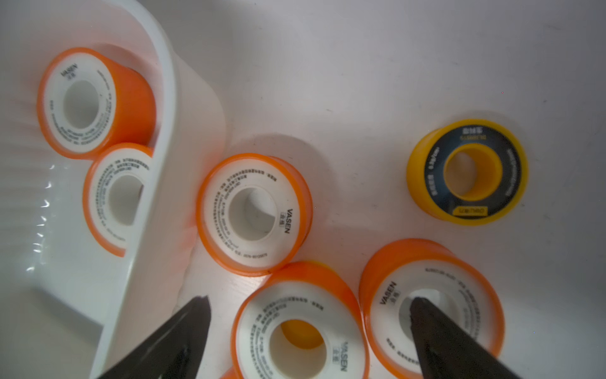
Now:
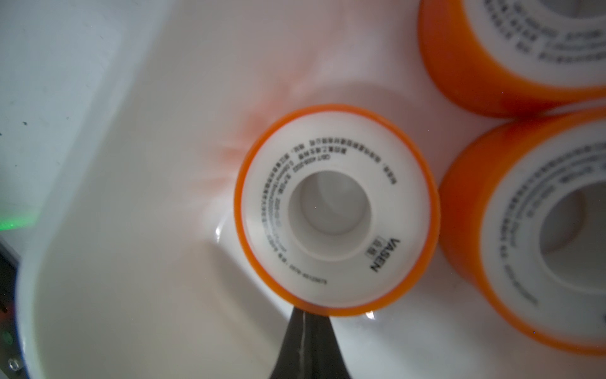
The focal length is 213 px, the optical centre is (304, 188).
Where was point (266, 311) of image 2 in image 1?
[77, 317]
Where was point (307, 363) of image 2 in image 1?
on the gripper
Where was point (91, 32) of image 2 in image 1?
out of view
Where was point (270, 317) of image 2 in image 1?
[81, 320]
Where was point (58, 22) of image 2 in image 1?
out of view
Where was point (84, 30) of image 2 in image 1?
out of view
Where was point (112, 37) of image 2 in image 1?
out of view
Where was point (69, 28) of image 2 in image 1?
out of view
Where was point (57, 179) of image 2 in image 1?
out of view
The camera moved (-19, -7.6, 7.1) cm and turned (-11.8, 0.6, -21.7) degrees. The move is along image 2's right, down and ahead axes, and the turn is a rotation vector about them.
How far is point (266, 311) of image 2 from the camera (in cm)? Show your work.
In image 1: (77, 317)
Lens distortion: small, but non-square pixels can throw off triangulation
Depth by eye ≈ 11.5 cm
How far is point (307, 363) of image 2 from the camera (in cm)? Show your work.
In image 1: it moves with the camera, so can't triangulate
Depth by eye ≈ 6.7 cm
